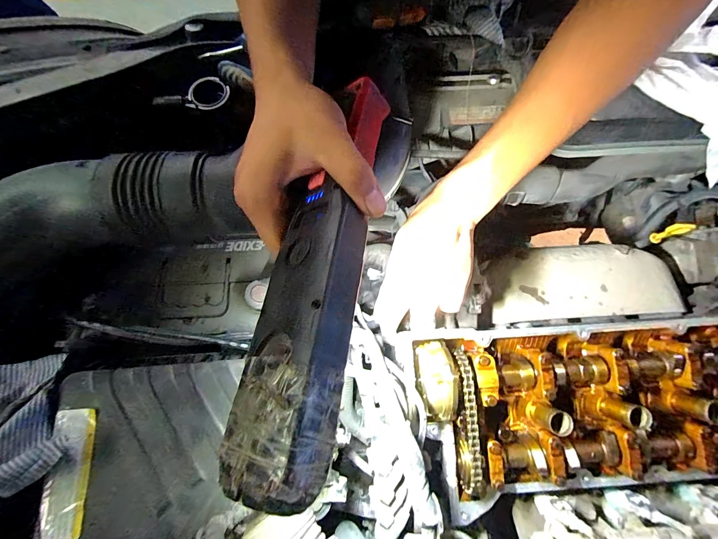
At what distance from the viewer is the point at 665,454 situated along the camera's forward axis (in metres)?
0.41

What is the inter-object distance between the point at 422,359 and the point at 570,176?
29.5cm

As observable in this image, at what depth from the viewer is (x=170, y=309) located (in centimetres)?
37.9

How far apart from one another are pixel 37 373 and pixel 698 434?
0.72 m

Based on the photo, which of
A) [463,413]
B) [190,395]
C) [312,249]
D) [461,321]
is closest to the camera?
[312,249]

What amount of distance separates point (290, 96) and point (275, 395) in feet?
0.63

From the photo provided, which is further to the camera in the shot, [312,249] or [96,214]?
[96,214]

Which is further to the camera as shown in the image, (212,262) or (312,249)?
(212,262)

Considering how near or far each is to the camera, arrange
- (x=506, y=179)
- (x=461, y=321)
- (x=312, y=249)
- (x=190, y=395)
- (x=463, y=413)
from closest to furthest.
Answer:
(x=312, y=249) < (x=190, y=395) < (x=506, y=179) < (x=463, y=413) < (x=461, y=321)

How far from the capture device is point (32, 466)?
0.24m

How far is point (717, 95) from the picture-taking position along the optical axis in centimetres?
33.4

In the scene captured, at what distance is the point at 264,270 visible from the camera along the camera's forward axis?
399 millimetres

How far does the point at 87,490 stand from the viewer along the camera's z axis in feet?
0.88

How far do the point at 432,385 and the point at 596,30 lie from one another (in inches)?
14.19

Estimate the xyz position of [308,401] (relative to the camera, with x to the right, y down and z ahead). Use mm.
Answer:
(-24, 62, 153)

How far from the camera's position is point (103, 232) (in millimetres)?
323

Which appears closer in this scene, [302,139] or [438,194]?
[302,139]

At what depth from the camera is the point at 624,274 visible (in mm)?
504

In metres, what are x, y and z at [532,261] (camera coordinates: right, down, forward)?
(0.274, -0.013, 0.515)

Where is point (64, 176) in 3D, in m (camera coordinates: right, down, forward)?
(-0.269, -0.085, 0.298)

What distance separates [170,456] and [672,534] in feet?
1.68

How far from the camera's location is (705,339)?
44.6 centimetres

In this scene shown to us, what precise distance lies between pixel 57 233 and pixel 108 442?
0.20 meters
